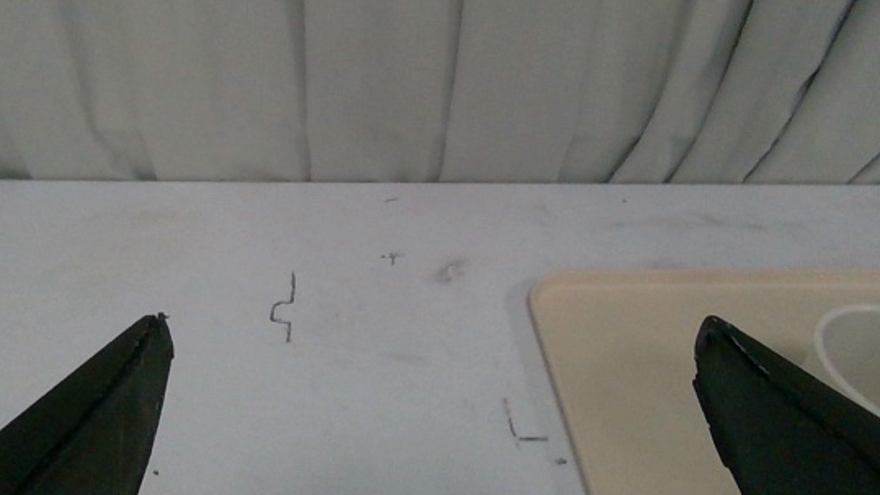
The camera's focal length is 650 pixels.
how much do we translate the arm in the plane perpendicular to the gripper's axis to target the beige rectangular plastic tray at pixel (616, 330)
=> right 16.9 cm and down 25.0 cm
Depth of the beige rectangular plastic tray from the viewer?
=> 44.9 cm
